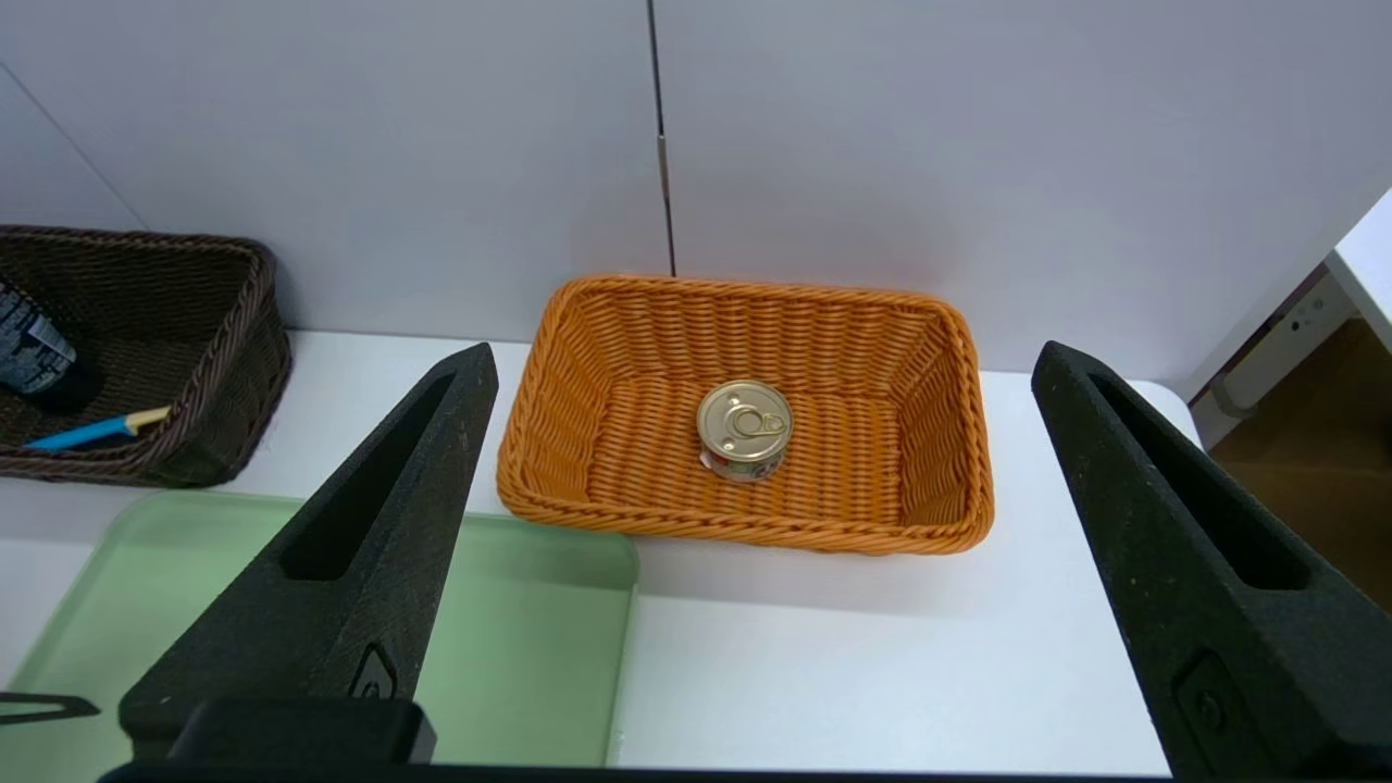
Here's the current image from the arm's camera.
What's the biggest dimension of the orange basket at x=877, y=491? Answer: 29 centimetres
